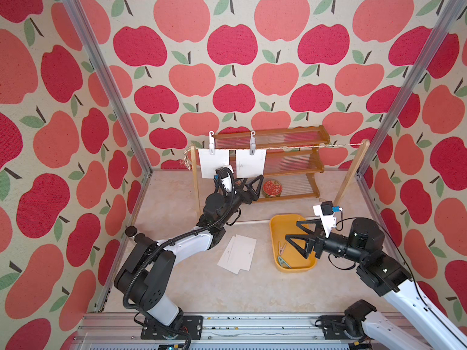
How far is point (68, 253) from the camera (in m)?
0.693
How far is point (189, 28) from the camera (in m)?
0.780
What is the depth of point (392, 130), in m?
1.009
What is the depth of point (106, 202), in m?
0.901
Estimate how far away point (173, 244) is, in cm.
52.4
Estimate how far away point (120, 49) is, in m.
0.813
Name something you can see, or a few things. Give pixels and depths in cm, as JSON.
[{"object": "teal clothespin", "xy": [281, 261], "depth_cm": 89.0}, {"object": "aluminium base rail", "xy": [225, 335], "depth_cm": 74.2}, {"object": "red lid tin", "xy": [271, 188], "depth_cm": 110.2}]
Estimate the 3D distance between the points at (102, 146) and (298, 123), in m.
0.853
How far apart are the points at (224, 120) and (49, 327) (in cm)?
95.4
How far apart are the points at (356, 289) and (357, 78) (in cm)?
82.8
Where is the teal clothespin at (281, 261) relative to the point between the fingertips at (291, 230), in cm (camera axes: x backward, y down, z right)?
-22.0, 16.5, 0.6
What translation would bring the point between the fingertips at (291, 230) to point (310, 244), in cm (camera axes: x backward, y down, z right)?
9.5, 2.1, 2.7
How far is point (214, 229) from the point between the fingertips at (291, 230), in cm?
23.3
